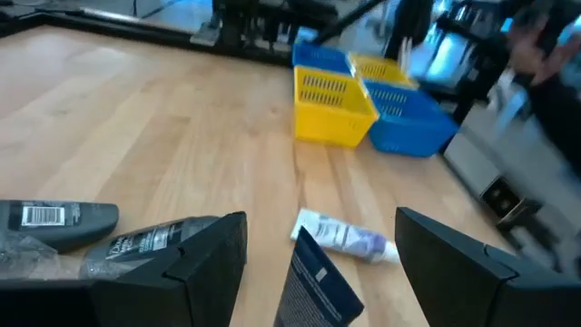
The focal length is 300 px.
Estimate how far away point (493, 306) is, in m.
0.060
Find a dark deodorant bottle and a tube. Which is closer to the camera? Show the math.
Dark deodorant bottle: pixel (67, 225), depth ≈ 20.6 cm
Tube: pixel (339, 236), depth ≈ 25.8 cm
Comparison: 20.6 < 25.8
Answer: dark deodorant bottle
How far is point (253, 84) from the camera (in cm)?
54.7
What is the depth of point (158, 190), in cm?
28.4
